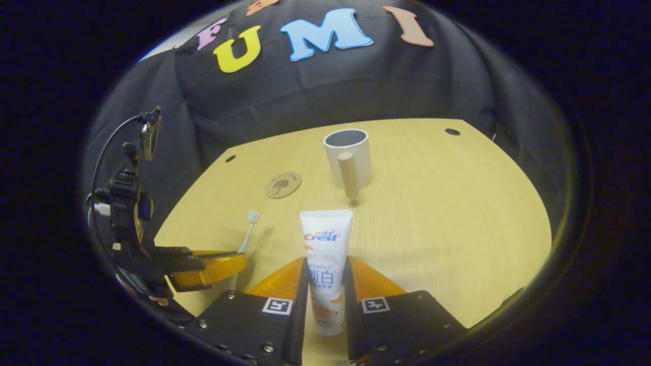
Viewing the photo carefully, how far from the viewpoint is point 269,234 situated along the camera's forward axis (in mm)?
255

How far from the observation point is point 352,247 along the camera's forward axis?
208 millimetres

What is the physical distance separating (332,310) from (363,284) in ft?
0.217

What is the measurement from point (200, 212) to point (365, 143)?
0.451 m

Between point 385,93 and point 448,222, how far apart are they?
576 millimetres

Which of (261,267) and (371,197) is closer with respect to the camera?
(261,267)

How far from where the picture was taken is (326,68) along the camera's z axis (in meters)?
0.476

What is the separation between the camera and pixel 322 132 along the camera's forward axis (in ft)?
1.819

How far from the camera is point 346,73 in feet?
1.579

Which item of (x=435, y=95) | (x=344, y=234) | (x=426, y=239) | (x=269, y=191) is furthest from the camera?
(x=435, y=95)

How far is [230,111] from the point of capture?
0.635 m

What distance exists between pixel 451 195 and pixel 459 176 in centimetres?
7.1

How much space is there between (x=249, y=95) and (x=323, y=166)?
58.1 cm

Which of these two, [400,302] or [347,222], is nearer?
[400,302]

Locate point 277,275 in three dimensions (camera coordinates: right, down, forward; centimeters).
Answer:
(-3.7, 7.5, 10.3)

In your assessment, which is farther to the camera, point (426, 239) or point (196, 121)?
point (196, 121)

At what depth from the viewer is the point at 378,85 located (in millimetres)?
493

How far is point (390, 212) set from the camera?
0.239m

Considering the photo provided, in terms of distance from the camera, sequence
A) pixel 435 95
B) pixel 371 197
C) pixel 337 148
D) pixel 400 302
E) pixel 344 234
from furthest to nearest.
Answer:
pixel 435 95 → pixel 371 197 → pixel 337 148 → pixel 344 234 → pixel 400 302

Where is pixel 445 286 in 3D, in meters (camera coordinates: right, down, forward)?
(0.144, 0.136, 0.121)

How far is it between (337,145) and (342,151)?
0.065m

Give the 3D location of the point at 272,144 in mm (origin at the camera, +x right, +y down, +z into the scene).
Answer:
(-209, -191, 589)

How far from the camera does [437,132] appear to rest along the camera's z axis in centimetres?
40.9
